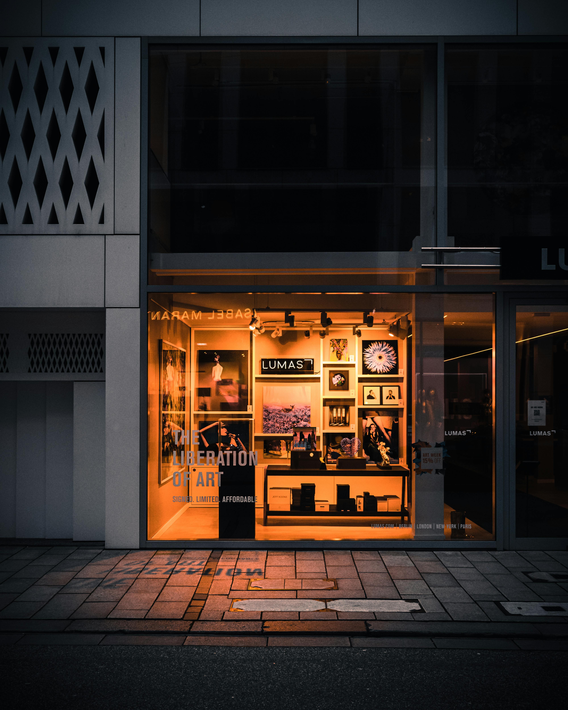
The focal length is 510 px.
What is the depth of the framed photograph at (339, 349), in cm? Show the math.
Endpoints: (338, 338), (338, 361)
True size ≈ 33.6 cm
Size in the image = 361 - 338 = 23 px
Distance = focal length * true size / size in the image = 510 * 33.6 / 23 = 745.0 cm
